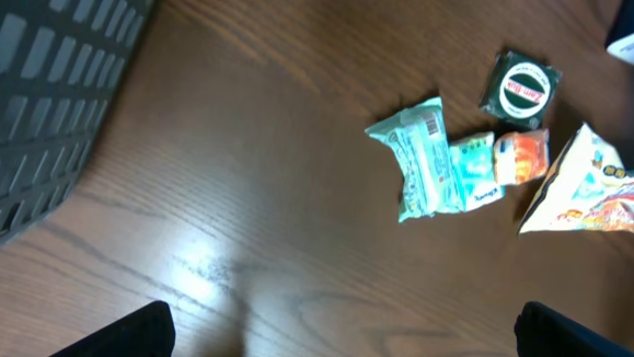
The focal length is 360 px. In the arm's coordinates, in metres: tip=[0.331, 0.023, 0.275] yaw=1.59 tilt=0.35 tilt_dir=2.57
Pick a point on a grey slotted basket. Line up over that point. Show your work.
Grey slotted basket: at (62, 42)
Going straight down, the gripper lands at: (287, 184)
Gap right in the picture ≈ -0.132 m
Gap up in the picture ≈ 0.101 m
Picture right, in the arm's axes = (cos(yaw), sin(yaw)) = (cos(1.59), sin(1.59)) = (-0.019, 1.000)
Picture up, in the arm's axes = (-sin(yaw), cos(yaw)) = (-1.000, -0.019)
Move = gap right · picture right + gap up · picture up = -0.132 · (-0.019, 1.000) + 0.101 · (-1.000, -0.019) = (-0.098, -0.134) m
New position = tip + move = (0.331, 0.023) + (-0.098, -0.134) = (0.233, -0.111) m
Distance to move = √((-0.098)² + (-0.134)²) = 0.166 m
Already lined up (within 0.02 m)? 0.166 ≥ 0.02, so no
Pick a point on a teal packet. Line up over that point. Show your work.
Teal packet: at (411, 131)
Going straight down, the gripper lands at: (287, 184)
Gap right in the picture ≈ 0.117 m
Gap up in the picture ≈ 0.055 m
Picture right, in the arm's axes = (cos(yaw), sin(yaw)) = (cos(1.59), sin(1.59)) = (-0.019, 1.000)
Picture up, in the arm's axes = (-sin(yaw), cos(yaw)) = (-1.000, -0.019)
Move = gap right · picture right + gap up · picture up = 0.117 · (-0.019, 1.000) + 0.055 · (-1.000, -0.019) = (-0.057, 0.116) m
New position = tip + move = (0.331, 0.023) + (-0.057, 0.116) = (0.274, 0.139) m
Distance to move = √((-0.057)² + 0.116²) = 0.129 m
Already lined up (within 0.02 m)? 0.129 ≥ 0.02, so no
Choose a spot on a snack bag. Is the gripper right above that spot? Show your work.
Snack bag: at (520, 148)
Going straight down, the gripper lands at: (287, 184)
Gap right in the picture ≈ 0.230 m
Gap up in the picture ≈ 0.042 m
Picture right, in the arm's axes = (cos(yaw), sin(yaw)) = (cos(1.59), sin(1.59)) = (-0.019, 1.000)
Picture up, in the arm's axes = (-sin(yaw), cos(yaw)) = (-1.000, -0.019)
Move = gap right · picture right + gap up · picture up = 0.230 · (-0.019, 1.000) + 0.042 · (-1.000, -0.019) = (-0.046, 0.229) m
New position = tip + move = (0.331, 0.023) + (-0.046, 0.229) = (0.285, 0.252) m
Distance to move = √((-0.046)² + 0.229²) = 0.234 m
Lined up (within 0.02 m)? 0.234 ≥ 0.02, so no
